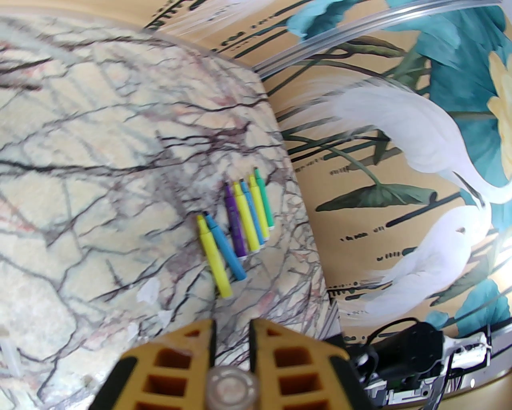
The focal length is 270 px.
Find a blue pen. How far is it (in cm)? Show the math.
Pixel: (246, 191)
Opposite edges: (242, 179), (263, 244)
Size in pixels = sqrt((263 - 242)^2 + (244 - 179)^2) = 68 px
True size: about 11.5 cm
Depth = focal length * true size / size in pixels = 270 * 11.5 / 68 = 45.7 cm
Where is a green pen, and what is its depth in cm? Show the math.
Pixel: (260, 181)
Opposite edges: (256, 167), (273, 228)
Size in pixels = sqrt((273 - 256)^2 + (228 - 167)^2) = 63 px
True size: about 11.9 cm
Depth = focal length * true size / size in pixels = 270 * 11.9 / 63 = 51.0 cm
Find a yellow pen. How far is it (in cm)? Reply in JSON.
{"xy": [205, 235], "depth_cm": 34.9}
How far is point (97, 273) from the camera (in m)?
0.226
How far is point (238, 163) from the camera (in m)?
0.481
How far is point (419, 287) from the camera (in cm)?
59.6
